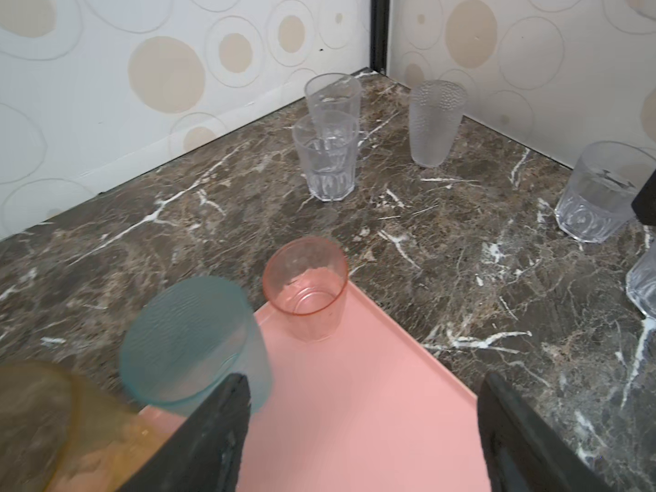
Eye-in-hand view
Question: Split the photo with one vertical cut so the frosted tumbler located at (x=437, y=123) and the teal tumbler located at (x=196, y=346) land in different parts: is the teal tumbler located at (x=196, y=346) in the left or right part?
Answer: Left

Question: Suppose a hand passes sideways just in front of the lens, blocking the teal tumbler located at (x=196, y=346) earlier than the frosted tumbler located at (x=437, y=123). From which side, right or left, did it enter?
Answer: Left

Question: Does reaching the teal tumbler located at (x=196, y=346) with the camera take a longer move than reaching the frosted tumbler located at (x=437, y=123)?
Answer: No

